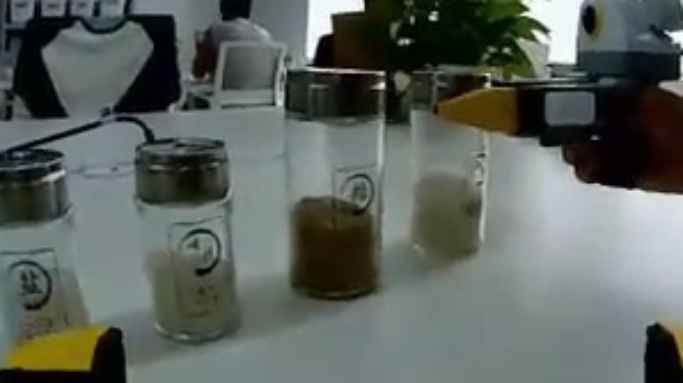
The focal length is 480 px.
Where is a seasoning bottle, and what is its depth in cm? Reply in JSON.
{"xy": [335, 106], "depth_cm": 23.6}
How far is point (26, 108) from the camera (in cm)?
95.2
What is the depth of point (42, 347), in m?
0.076
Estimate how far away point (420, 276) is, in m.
0.286
